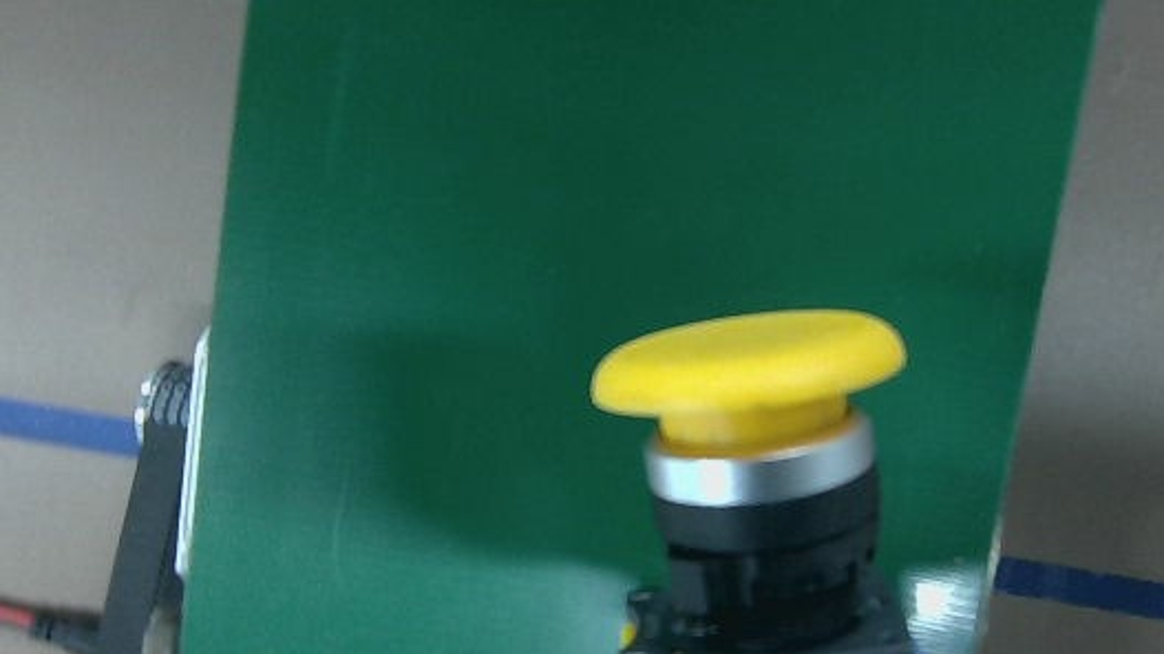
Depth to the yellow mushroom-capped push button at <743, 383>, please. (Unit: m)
Around 0.128 m

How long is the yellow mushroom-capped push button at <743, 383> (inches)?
Around 1.7 in

